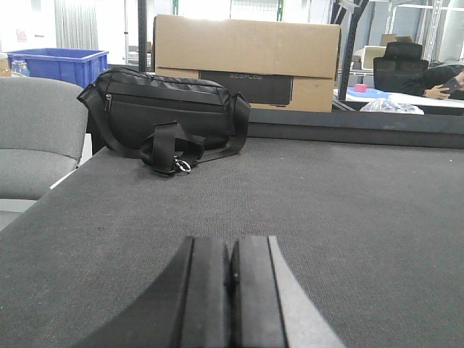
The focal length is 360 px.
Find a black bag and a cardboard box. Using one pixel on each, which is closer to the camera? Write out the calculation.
Black bag: at (150, 117), depth ≈ 73.2 cm
Cardboard box: at (280, 63), depth ≈ 87.8 cm
Comparison: 73.2 < 87.8
Closer: black bag
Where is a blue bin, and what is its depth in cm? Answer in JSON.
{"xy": [77, 67], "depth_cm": 137.7}
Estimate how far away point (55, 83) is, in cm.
112.0
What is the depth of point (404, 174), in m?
0.703
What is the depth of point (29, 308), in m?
0.310
